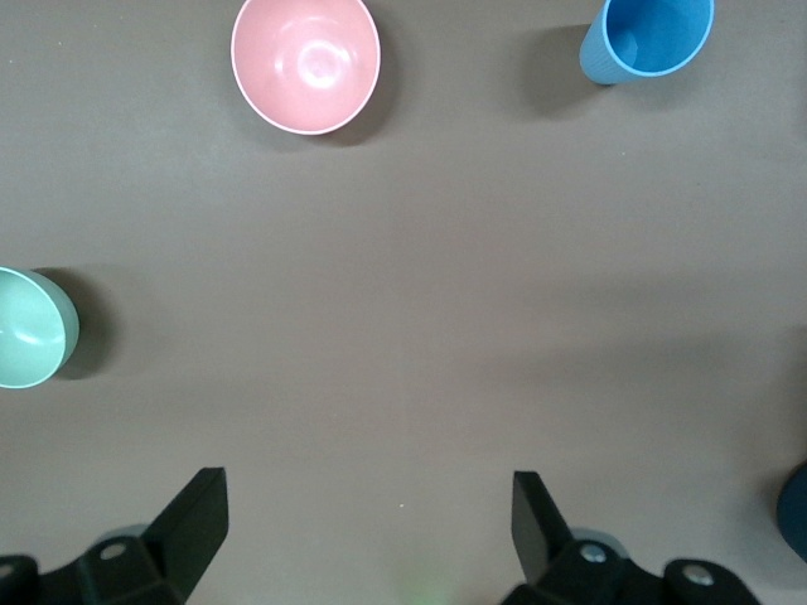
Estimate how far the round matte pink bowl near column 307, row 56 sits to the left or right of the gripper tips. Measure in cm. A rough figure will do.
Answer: 8 left
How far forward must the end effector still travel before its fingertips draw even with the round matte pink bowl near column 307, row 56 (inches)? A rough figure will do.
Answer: 14
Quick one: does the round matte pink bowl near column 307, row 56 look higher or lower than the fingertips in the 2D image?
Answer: higher
